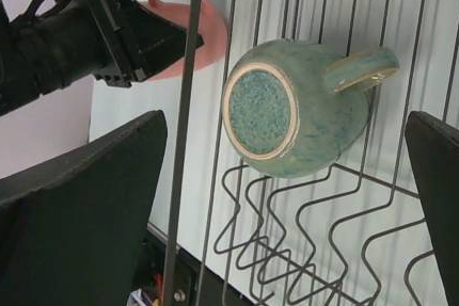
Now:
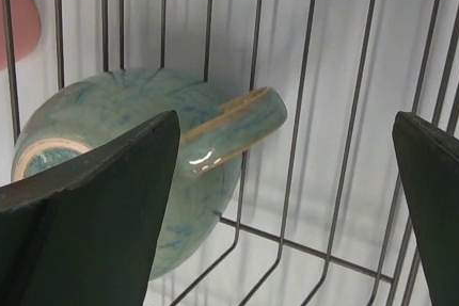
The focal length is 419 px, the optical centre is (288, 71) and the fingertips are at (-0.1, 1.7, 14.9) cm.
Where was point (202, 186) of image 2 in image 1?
[337, 102]
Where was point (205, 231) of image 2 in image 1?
[336, 139]
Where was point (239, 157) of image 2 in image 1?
[365, 105]
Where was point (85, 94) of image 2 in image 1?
[272, 44]
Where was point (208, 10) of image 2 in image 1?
[352, 16]
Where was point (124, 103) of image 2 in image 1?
[294, 48]
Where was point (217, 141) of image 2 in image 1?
[348, 69]
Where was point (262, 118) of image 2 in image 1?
[379, 58]
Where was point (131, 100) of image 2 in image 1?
[299, 48]
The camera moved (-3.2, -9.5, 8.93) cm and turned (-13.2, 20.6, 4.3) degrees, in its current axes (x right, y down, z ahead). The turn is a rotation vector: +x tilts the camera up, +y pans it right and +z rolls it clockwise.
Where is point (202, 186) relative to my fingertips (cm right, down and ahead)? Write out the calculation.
Same point in image 1: (337, 102)
Lens distortion: small
With the camera's turn undone = (337, 102) rotated by (13.2, -20.6, -4.3) degrees = (182, 5)
Parallax in y = 5 - 186 = -181 px
Pixels from centre = 5 - 71 = -66 px
Depth = (focal length * move down - pixels from centre * move ahead) / parallax = (419 * (-9.5) - (-66) * 8.93) / (-181) = (-3980.5 - (-589.38)) / (-181) = -3391.12 / (-181) = 18.7 cm
Right of the camera = (x - centre x) * depth / focal length = (202 - 288) * 18.7 / 419 = -3.8 cm
Down from the camera = (y - centre y) * depth / focal length = (186 - 71) * 18.7 / 419 = 5.1 cm
From the fingertips = (right, down, depth) - fingertips = (-3.8, 5.1, 18.7) - (-0.1, 1.7, 14.9) = (-3.7, 3.4, 3.8) cm
Would closing now pinch that exact spot? no
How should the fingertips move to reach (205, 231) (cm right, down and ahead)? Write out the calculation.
Same point in image 1: (336, 139)
Lens distortion: small
With the camera's turn undone = (336, 139) rotated by (13.2, -20.6, -4.3) degrees = (184, 43)
Parallax in y = 43 - 231 = -188 px
Pixels from centre = 43 - 71 = -28 px
Depth = (focal length * move down - pixels from centre * move ahead) / parallax = (419 * (-9.5) - (-28) * 8.93) / (-188) = (-3980.5 - (-250.04)) / (-188) = -3730.46 / (-188) = 19.8 cm
Right of the camera = (x - centre x) * depth / focal length = (205 - 288) * 19.8 / 419 = -3.9 cm
Down from the camera = (y - centre y) * depth / focal length = (231 - 71) * 19.8 / 419 = 7.6 cm
From the fingertips = (right, down, depth) - fingertips = (-3.9, 7.6, 19.8) - (-0.1, 1.7, 14.9) = (-3.8, 5.9, 4.9) cm
Would closing now pinch that exact spot? no
